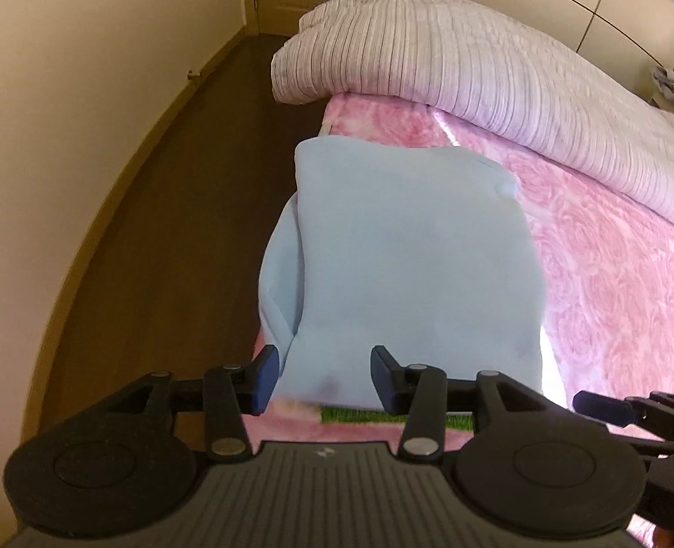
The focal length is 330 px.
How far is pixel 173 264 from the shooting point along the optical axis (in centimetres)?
99.5

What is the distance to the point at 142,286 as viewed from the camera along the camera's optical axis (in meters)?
0.952

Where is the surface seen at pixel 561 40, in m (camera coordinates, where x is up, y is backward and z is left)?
(1.368, -1.238, -1.341)

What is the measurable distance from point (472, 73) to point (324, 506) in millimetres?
662

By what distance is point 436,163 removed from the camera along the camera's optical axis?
320 millimetres

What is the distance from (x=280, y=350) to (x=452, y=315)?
5.05 inches

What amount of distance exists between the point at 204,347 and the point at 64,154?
2.514 feet

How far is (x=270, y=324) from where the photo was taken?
229 millimetres

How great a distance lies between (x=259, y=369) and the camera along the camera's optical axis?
4.22 inches

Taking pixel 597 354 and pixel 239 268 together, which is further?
pixel 239 268

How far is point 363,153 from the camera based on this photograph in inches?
11.87

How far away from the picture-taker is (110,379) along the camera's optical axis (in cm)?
80.9

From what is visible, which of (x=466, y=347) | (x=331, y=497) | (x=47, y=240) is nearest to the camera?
(x=331, y=497)

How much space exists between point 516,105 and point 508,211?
1.213 feet

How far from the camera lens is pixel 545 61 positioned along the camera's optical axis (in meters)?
0.530

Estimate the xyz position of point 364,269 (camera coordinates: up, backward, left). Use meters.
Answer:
(0.003, -0.246, -0.020)

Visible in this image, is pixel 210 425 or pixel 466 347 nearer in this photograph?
pixel 210 425

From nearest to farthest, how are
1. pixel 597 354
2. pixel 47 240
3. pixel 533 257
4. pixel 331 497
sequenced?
1. pixel 331 497
2. pixel 533 257
3. pixel 597 354
4. pixel 47 240

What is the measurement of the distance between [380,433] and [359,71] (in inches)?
22.13

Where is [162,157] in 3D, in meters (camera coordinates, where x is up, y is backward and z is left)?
(0.488, -1.189, 0.723)

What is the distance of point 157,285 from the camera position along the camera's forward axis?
37.81 inches

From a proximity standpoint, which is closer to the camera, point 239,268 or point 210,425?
point 210,425

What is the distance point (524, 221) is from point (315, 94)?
46.8 cm
